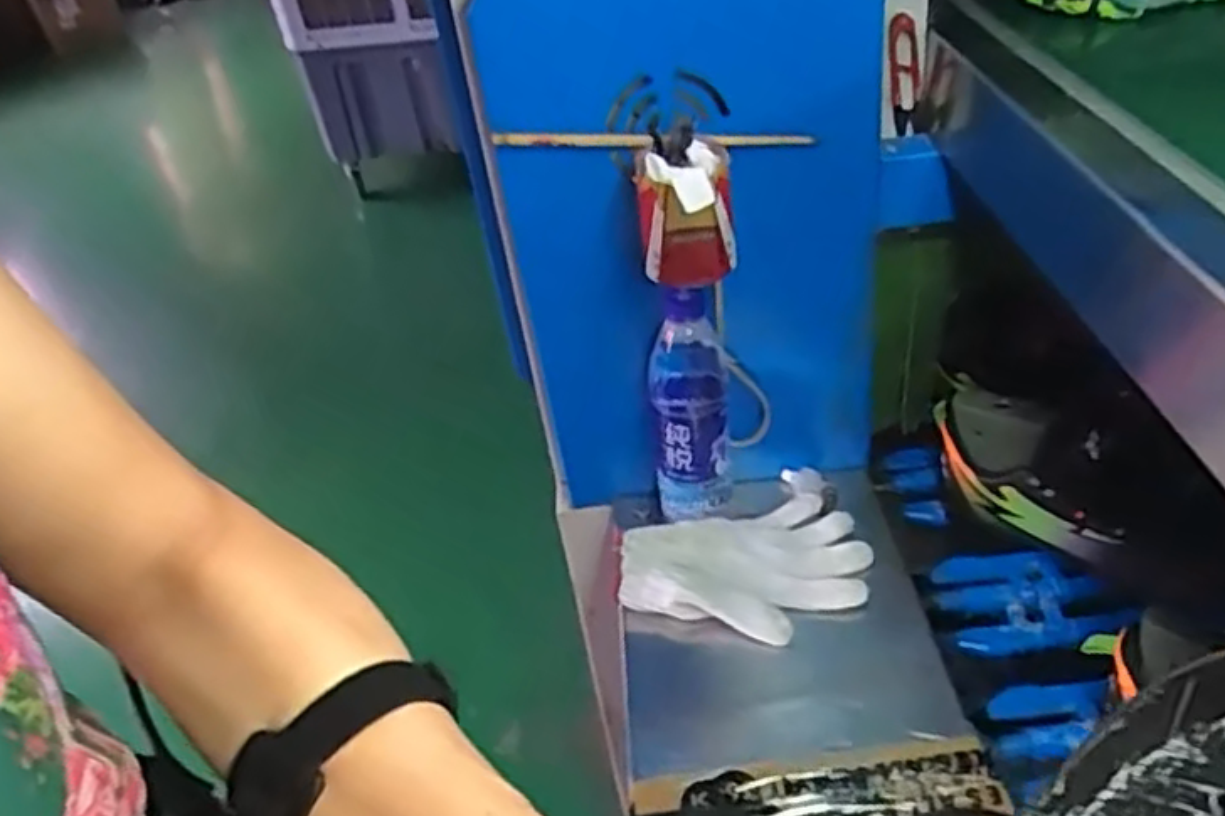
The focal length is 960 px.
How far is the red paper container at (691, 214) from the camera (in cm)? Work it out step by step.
Opposite edges: (695, 138), (708, 288)
True size ≈ 10.6 cm
Size in pixels = √((708 − 695)² + (288 − 138)²) = 151 px
Distance = focal length × true size ÷ size in pixels = 960 × 10.6 ÷ 151 = 67.4 cm
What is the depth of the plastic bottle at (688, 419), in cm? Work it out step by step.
Opposite edges: (685, 288), (691, 518)
True size ≈ 19.1 cm
Size in pixels = √((691 − 685)² + (518 − 288)²) = 230 px
Distance = focal length × true size ÷ size in pixels = 960 × 19.1 ÷ 230 = 79.7 cm
